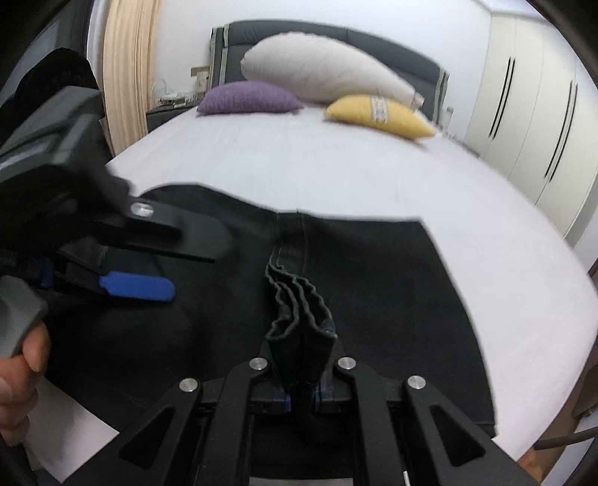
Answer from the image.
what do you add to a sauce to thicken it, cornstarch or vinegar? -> cornstarch
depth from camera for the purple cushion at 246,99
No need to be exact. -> It's 0.72 metres away.
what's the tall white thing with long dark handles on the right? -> a wardrobe
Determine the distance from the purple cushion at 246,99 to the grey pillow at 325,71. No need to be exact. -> It comes to 0.54 metres.
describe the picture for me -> A gripper is pinching up a fold of black fabric on a white-covered bed, with cushions by the headboard and another gripper-like device held by a hand at the left.
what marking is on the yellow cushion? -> a pale patterned band across the middle
